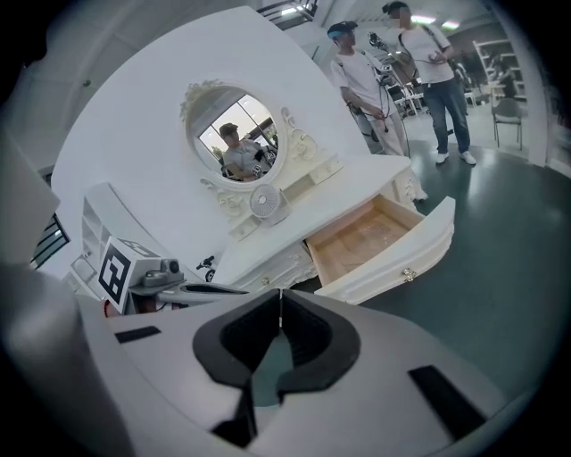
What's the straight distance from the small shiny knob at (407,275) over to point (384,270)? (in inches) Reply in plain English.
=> Best guess: 2.8in.
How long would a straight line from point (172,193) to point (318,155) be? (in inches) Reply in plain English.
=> Straight line: 37.6in.
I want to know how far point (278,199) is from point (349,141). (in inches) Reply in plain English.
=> Looks like 23.1in.
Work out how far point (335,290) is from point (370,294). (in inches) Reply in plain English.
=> 4.4in or so.
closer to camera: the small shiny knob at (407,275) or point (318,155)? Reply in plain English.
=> I'd say the small shiny knob at (407,275).
